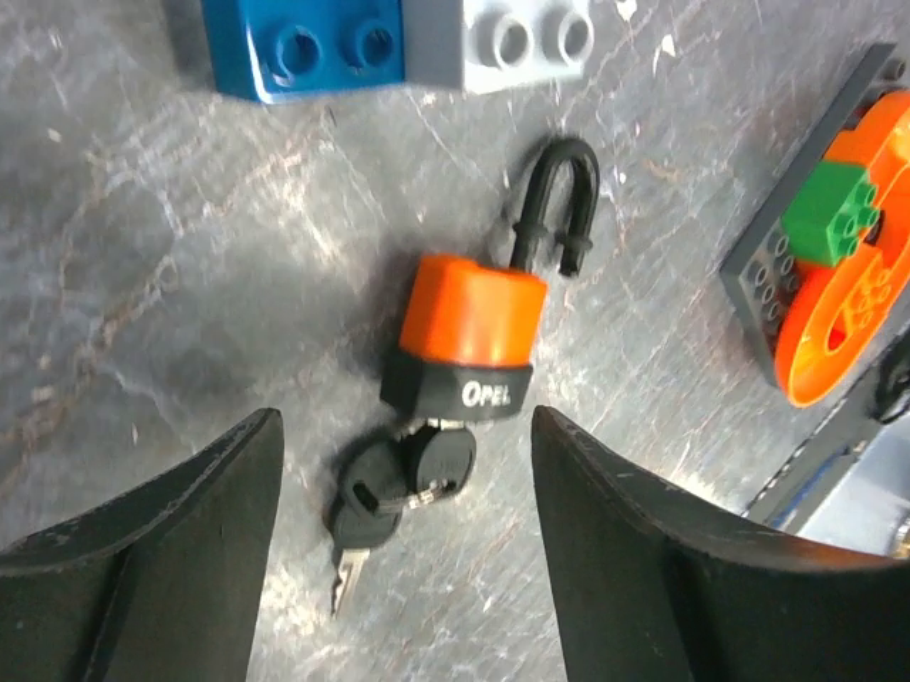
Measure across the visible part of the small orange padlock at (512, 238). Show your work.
Real span ≈ 8.6 cm
Endpoints: (435, 418), (554, 141)
Apparent span = √((554 - 435)² + (418 - 141)²) = 301 px
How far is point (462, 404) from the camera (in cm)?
16.3
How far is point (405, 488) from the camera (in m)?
0.181
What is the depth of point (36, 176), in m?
0.110
